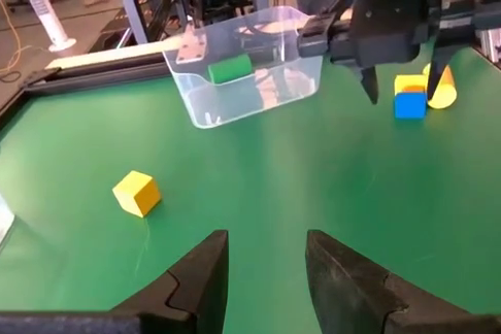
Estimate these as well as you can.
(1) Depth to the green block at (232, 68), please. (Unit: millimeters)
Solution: 471 mm
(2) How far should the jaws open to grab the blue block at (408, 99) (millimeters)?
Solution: 33 mm
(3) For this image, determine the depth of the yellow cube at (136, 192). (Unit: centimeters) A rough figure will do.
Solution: 32 cm
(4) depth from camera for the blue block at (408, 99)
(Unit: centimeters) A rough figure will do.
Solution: 37 cm
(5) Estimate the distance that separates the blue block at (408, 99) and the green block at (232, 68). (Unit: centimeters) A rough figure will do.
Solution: 23 cm
